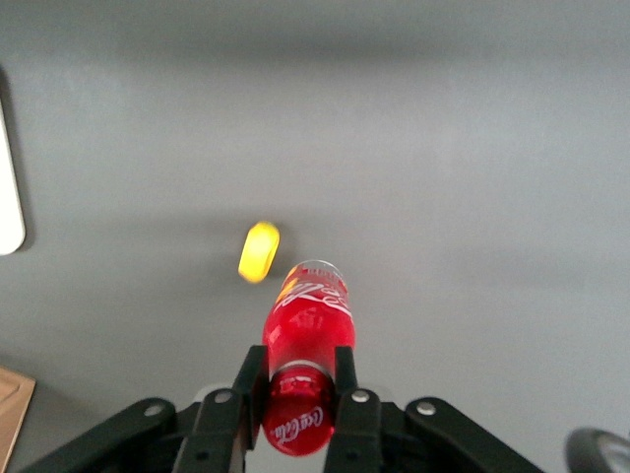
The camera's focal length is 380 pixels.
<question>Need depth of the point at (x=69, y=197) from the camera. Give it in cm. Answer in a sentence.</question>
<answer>The distance from the camera to the point at (x=69, y=197) is 52.3 centimetres.</answer>
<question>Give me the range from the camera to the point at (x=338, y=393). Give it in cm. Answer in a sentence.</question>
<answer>The distance between the lens and the point at (x=338, y=393) is 11.5 centimetres.</answer>
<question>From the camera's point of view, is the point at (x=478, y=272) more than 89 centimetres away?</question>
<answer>no</answer>
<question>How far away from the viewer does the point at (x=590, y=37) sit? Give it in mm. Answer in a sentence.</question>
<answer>The camera sees the point at (x=590, y=37) at a depth of 466 millimetres.</answer>
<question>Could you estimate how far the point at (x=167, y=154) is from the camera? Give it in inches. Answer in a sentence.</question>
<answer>Seen from the camera, the point at (x=167, y=154) lies at a depth of 19.9 inches.</answer>
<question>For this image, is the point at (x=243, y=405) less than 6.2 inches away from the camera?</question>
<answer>yes</answer>
